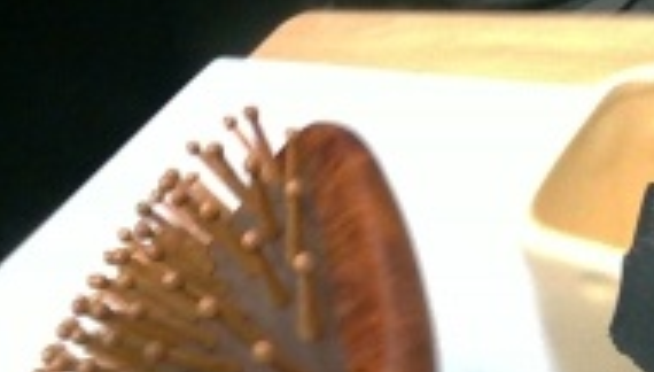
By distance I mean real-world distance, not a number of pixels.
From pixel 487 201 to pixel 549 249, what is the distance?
0.608 feet

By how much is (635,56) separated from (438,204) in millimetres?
158

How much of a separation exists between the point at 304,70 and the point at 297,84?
0.02m

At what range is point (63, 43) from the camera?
118.2 cm

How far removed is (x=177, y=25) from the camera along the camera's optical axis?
134.6 centimetres

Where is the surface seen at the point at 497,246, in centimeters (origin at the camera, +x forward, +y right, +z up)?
(36.7, 7.9, -2.8)

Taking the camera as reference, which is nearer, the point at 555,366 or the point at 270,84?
the point at 555,366

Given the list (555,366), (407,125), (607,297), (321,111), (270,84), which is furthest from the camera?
(270,84)

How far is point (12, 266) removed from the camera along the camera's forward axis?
1.663 ft

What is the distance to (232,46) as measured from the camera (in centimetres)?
145.8

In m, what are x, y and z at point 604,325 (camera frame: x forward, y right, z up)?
(0.214, 0.074, -0.038)

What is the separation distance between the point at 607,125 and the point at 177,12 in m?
1.19

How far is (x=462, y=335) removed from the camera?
1.103ft

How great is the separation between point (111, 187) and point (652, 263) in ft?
1.59

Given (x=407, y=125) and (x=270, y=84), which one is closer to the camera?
(x=407, y=125)

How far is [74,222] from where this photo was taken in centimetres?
51.9

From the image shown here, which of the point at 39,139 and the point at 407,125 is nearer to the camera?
the point at 407,125

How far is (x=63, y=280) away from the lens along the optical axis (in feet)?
1.54

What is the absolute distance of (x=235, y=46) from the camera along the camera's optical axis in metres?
1.46

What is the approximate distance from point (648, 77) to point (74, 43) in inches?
43.36

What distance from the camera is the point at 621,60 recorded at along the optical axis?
461mm

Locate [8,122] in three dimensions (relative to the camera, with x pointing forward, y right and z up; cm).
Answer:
(113.6, -50.7, 10.1)

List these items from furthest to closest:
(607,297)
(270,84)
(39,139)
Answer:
(39,139)
(270,84)
(607,297)
